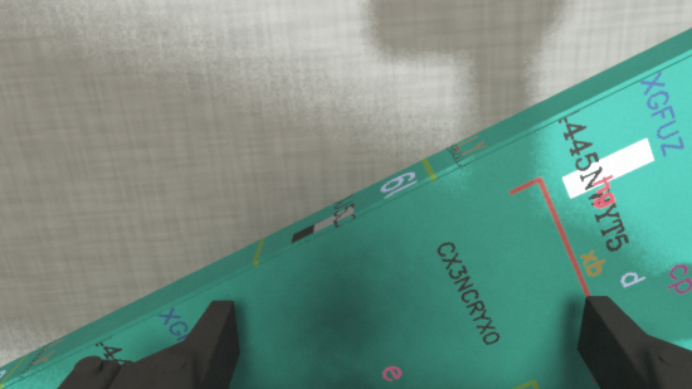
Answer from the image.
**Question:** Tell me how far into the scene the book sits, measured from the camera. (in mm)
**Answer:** 127 mm.

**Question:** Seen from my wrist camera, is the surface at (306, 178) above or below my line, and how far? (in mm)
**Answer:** Up: 27 mm.

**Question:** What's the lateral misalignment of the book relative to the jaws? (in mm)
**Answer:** Right: 21 mm.

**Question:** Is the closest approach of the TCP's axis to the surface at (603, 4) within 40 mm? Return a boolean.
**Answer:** False

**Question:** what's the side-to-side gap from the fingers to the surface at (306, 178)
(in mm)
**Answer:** Left: 25 mm.

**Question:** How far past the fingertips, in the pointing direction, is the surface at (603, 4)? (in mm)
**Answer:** 26 mm.

